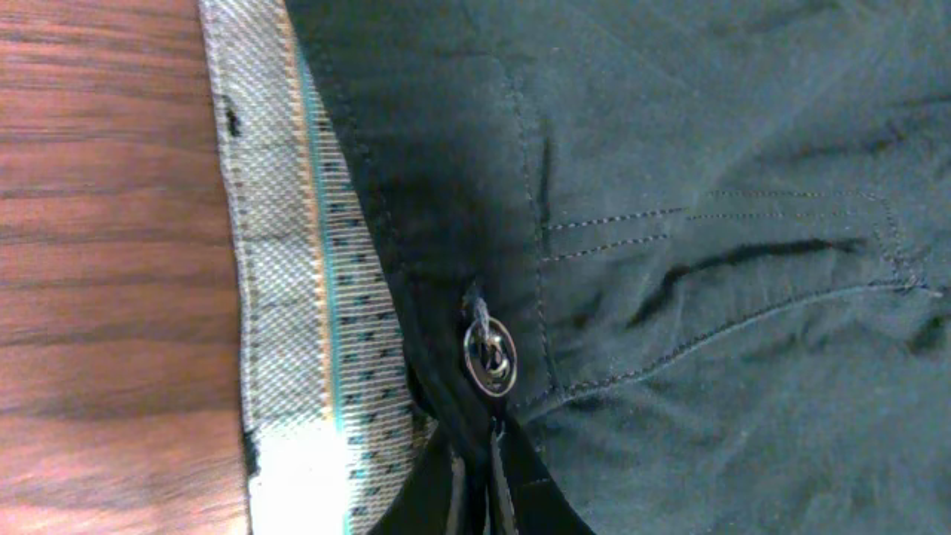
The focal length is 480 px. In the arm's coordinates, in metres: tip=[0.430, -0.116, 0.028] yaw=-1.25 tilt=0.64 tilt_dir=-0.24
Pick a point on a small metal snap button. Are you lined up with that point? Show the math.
Small metal snap button: at (486, 347)
Going straight down, the gripper lands at: (439, 412)
Gap right in the picture ≈ 0.012 m
Gap up in the picture ≈ 0.015 m
Picture right, in the arm's axes = (cos(yaw), sin(yaw)) = (cos(-1.25), sin(-1.25)) = (0.315, -0.949)
Picture up, in the arm's axes = (-sin(yaw), cos(yaw)) = (0.949, 0.315)
Move = gap right × picture right + gap up × picture up = 0.012 × (0.315, -0.949) + 0.015 × (0.949, 0.315) = (0.018, -0.007) m
New position = tip + move = (0.430, -0.116) + (0.018, -0.007) = (0.448, -0.123) m
Distance to move = √(0.018² + (-0.007)²) = 0.019 m
Lined up (within 0.02 m)? 0.019 < 0.02, so yes
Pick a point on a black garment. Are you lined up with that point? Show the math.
Black garment: at (664, 162)
Going straight down, the gripper lands at: (439, 412)
Gap right in the picture ≈ 0.073 m
Gap up in the picture ≈ 0.071 m
Picture right, in the arm's axes = (cos(yaw), sin(yaw)) = (cos(-1.25), sin(-1.25)) = (0.315, -0.949)
Picture up, in the arm's axes = (-sin(yaw), cos(yaw)) = (0.949, 0.315)
Move = gap right × picture right + gap up × picture up = 0.073 × (0.315, -0.949) + 0.071 × (0.949, 0.315) = (0.090, -0.047) m
New position = tip + move = (0.430, -0.116) + (0.090, -0.047) = (0.520, -0.163) m
Distance to move = √(0.090² + (-0.047)²) = 0.102 m
Lined up (within 0.02 m)? 0.102 ≥ 0.02, so no
